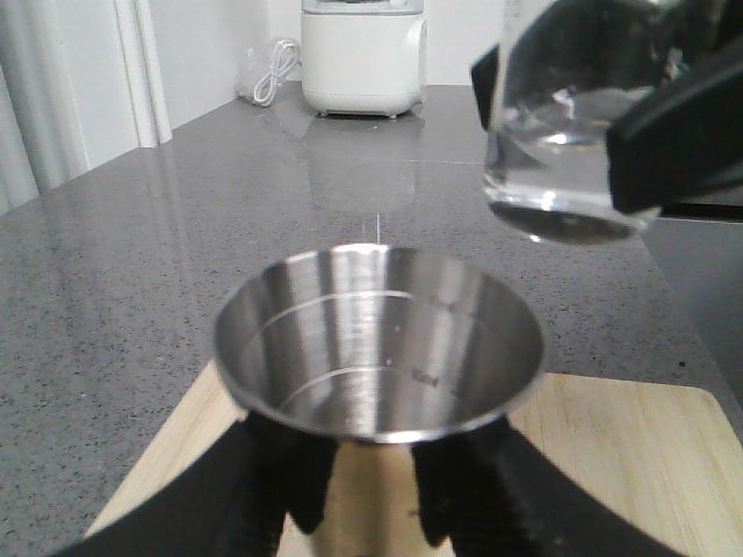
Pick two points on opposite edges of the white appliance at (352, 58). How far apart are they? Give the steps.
Real size ≈ 20.4 cm
Endpoints: (303, 58), (425, 58)
Size in pixels = 425 − 303 = 122 px
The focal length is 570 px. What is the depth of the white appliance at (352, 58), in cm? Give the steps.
Distance = focal length × real size ÷ size in pixels = 570 × 20.4 ÷ 122 = 95.3 cm
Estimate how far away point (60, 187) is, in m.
0.661
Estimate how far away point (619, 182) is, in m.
0.118
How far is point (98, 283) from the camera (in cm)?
45.7
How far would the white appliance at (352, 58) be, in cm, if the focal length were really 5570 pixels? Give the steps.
Distance = focal length × real size ÷ size in pixels = 5570 × 20.4 ÷ 122 = 931.4 cm
